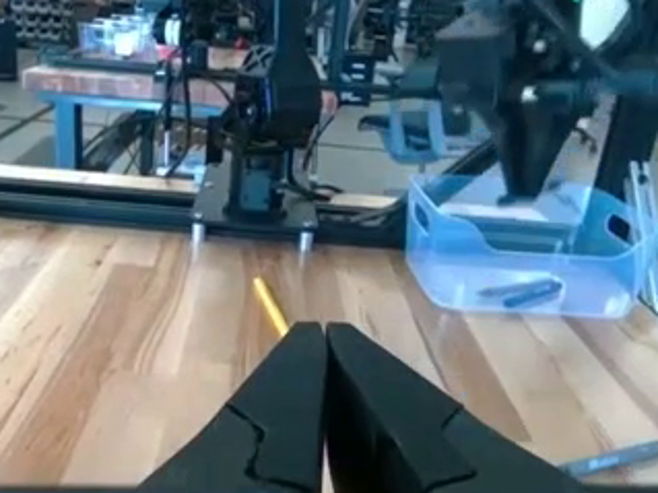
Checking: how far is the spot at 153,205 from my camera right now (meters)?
0.686 m.
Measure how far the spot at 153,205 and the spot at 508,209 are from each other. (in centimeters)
36.4 cm.
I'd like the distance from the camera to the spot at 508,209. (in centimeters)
69.3 cm.
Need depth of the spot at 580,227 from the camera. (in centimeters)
68.4 cm.
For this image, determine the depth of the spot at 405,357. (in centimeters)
49.1 cm.
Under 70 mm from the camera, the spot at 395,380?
No.
